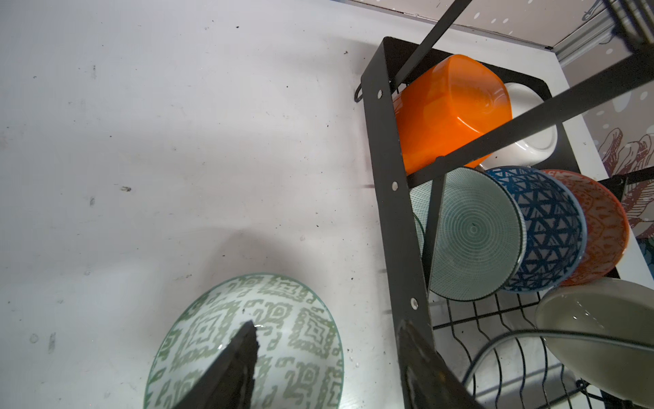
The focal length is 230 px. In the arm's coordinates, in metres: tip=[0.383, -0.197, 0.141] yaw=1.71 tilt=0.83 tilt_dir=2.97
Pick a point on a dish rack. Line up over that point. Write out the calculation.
Dish rack: pixel (441, 318)
Going straight down, the gripper lands at: (282, 306)
Error right in the image ≈ 0.181 m
Error up in the image ≈ -0.020 m
Image right, in the arm's axes = (cos(yaw), sin(yaw)) = (cos(1.71), sin(1.71)) = (-0.139, 0.990)
Image up, in the arm's axes = (-sin(yaw), cos(yaw)) = (-0.990, -0.139)
Move = error right × image right + error up × image up = 0.181 × (-0.139, 0.990) + (-0.020) × (-0.990, -0.139) = (-0.005, 0.182) m
New position = tip + move = (0.383, -0.197) + (-0.005, 0.182) = (0.378, -0.015) m
Length of the move = √((-0.005)² + 0.182²) = 0.182 m
Lined up to begin with (within 0.02 m)? 0.182 ≥ 0.02, so no
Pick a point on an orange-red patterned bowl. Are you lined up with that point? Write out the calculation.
Orange-red patterned bowl: pixel (596, 202)
Going straight down, the gripper lands at: (282, 306)
Error right in the image ≈ 0.266 m
Error up in the image ≈ 0.079 m
Image right, in the arm's axes = (cos(yaw), sin(yaw)) = (cos(1.71), sin(1.71)) = (-0.139, 0.990)
Image up, in the arm's axes = (-sin(yaw), cos(yaw)) = (-0.990, -0.139)
Move = error right × image right + error up × image up = 0.266 × (-0.139, 0.990) + 0.079 × (-0.990, -0.139) = (-0.115, 0.252) m
New position = tip + move = (0.383, -0.197) + (-0.115, 0.252) = (0.268, 0.055) m
Length of the move = √((-0.115)² + 0.252²) = 0.277 m
Lined up (within 0.02 m)? 0.277 ≥ 0.02, so no
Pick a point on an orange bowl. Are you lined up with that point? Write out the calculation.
Orange bowl: pixel (453, 105)
Going straight down, the gripper lands at: (282, 306)
Error right in the image ≈ 0.126 m
Error up in the image ≈ 0.152 m
Image right, in the arm's axes = (cos(yaw), sin(yaw)) = (cos(1.71), sin(1.71)) = (-0.139, 0.990)
Image up, in the arm's axes = (-sin(yaw), cos(yaw)) = (-0.990, -0.139)
Move = error right × image right + error up × image up = 0.126 × (-0.139, 0.990) + 0.152 × (-0.990, -0.139) = (-0.168, 0.104) m
New position = tip + move = (0.383, -0.197) + (-0.168, 0.104) = (0.215, -0.093) m
Length of the move = √((-0.168)² + 0.104²) = 0.198 m
Lined up (within 0.02 m)? 0.198 ≥ 0.02, so no
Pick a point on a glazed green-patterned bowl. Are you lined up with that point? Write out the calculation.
Glazed green-patterned bowl: pixel (298, 369)
Going straight down, the gripper lands at: (282, 306)
Error right in the image ≈ 0.017 m
Error up in the image ≈ -0.047 m
Image right, in the arm's axes = (cos(yaw), sin(yaw)) = (cos(1.71), sin(1.71)) = (-0.139, 0.990)
Image up, in the arm's axes = (-sin(yaw), cos(yaw)) = (-0.990, -0.139)
Move = error right × image right + error up × image up = 0.017 × (-0.139, 0.990) + (-0.047) × (-0.990, -0.139) = (0.044, 0.023) m
New position = tip + move = (0.383, -0.197) + (0.044, 0.023) = (0.427, -0.174) m
Length of the move = √(0.044² + 0.023²) = 0.050 m
Lined up (within 0.02 m)? 0.050 ≥ 0.02, so no
